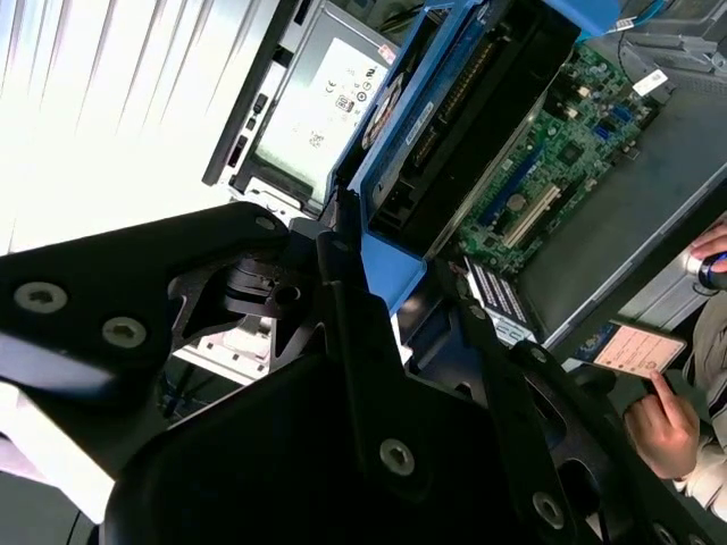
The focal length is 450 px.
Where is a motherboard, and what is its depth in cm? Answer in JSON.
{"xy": [545, 172], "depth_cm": 48.8}
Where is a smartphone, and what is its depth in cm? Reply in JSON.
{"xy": [635, 349], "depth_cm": 61.8}
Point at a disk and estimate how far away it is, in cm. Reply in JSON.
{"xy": [456, 115], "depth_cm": 13.1}
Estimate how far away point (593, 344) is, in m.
0.612
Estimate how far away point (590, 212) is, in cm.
47.9
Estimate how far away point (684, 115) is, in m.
0.423
